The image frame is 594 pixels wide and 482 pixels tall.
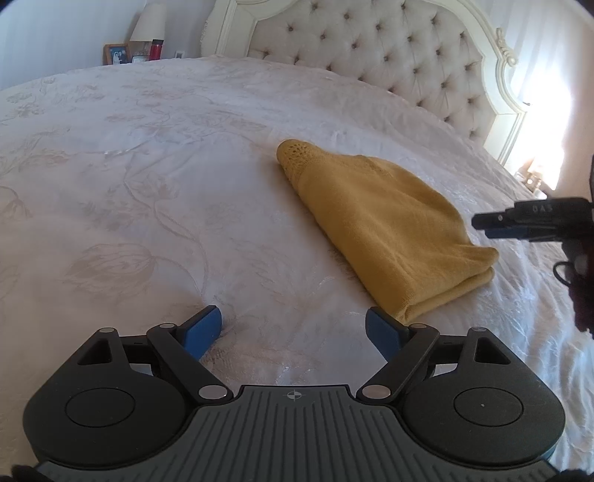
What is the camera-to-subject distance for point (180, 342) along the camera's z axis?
0.300 ft

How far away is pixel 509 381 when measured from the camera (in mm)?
51

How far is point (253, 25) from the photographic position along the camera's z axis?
1006mm

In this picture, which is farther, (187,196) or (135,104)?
(135,104)

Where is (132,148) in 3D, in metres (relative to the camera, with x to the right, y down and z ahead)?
(-0.172, -0.104, 0.240)

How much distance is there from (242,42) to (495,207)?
1.297m

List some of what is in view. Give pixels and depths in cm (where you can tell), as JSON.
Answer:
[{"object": "lamp", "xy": [148, 22]}, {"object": "tufted cream headboard", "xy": [390, 55], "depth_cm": 97.4}, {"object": "white floral bedspread", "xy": [148, 185], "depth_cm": 20.2}, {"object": "folded mustard-yellow knit garment", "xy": [386, 230], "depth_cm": 21.6}, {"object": "red bottle", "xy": [157, 48], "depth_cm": 93.3}, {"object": "window", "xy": [549, 122]}]

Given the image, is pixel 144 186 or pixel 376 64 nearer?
pixel 144 186

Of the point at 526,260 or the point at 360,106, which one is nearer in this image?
the point at 526,260

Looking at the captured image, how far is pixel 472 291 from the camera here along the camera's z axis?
8.87 inches

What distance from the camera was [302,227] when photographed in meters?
0.225

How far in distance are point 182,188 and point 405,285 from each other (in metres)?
0.188

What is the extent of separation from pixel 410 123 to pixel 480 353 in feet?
3.115

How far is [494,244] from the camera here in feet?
1.171

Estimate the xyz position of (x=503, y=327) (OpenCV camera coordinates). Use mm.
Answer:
(201, 78, 197)

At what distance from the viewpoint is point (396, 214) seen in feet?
0.789

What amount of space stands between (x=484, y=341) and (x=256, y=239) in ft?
0.519

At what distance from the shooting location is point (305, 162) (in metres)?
0.262
